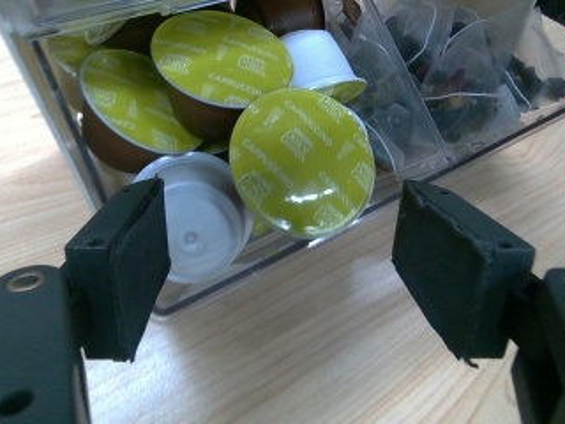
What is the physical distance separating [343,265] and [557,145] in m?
0.199

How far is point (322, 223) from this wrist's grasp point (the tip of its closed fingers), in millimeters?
27

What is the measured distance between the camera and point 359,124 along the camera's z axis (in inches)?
5.61

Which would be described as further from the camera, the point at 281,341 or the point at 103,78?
the point at 281,341

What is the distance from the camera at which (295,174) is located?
12.8cm

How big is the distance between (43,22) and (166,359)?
143 mm

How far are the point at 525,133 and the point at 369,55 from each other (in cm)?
7.8

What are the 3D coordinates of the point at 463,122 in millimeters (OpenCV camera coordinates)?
(86, -43, 188)

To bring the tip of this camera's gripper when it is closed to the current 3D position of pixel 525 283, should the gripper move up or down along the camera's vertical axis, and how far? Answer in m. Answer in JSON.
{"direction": "down", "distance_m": 0.018}

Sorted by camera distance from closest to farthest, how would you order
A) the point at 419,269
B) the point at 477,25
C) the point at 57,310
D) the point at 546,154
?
the point at 57,310 → the point at 419,269 → the point at 477,25 → the point at 546,154

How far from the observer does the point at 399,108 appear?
186mm

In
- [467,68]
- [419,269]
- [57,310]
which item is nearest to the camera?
[57,310]

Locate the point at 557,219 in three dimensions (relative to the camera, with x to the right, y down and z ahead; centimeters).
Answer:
(17.2, 0.5, 25.1)

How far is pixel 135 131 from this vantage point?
0.445ft

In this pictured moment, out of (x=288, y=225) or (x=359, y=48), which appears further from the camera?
(x=359, y=48)

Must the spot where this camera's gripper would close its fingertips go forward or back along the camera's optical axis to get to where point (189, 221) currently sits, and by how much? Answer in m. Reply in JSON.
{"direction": "forward", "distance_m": 0.022}

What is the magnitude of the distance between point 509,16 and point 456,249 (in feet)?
0.693

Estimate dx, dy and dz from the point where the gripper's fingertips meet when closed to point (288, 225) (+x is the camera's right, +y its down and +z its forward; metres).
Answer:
(0.004, 0.009, 0.017)

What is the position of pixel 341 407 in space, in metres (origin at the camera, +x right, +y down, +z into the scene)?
(0.026, 0.088, 0.174)

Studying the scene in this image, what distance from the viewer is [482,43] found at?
182 millimetres

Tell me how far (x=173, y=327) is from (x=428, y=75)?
180 millimetres

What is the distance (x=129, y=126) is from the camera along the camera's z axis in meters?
0.135

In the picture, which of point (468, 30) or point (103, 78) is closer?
point (103, 78)

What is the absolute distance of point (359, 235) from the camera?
22.7 cm

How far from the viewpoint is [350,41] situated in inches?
7.75

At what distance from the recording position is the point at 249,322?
191 mm
